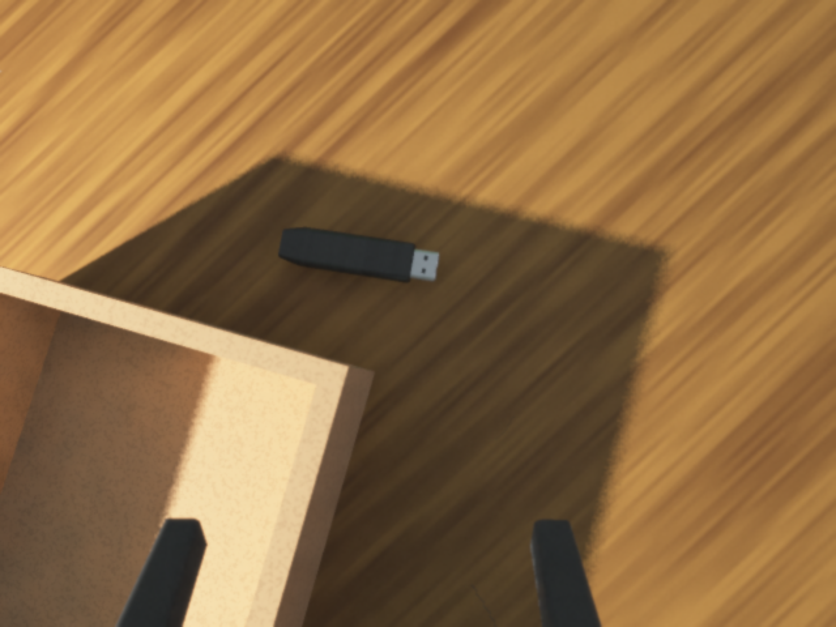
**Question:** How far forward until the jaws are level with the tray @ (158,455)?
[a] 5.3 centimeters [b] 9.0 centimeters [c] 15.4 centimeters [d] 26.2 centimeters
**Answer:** a

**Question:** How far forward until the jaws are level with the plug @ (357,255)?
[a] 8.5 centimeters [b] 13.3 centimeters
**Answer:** a

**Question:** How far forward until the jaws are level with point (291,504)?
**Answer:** 2.1 centimeters

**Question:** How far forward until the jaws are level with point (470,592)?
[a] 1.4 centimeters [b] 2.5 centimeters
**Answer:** b

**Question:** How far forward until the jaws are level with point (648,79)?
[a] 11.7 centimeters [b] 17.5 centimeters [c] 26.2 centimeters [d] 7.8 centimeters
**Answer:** a

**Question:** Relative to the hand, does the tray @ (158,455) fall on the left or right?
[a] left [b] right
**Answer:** a

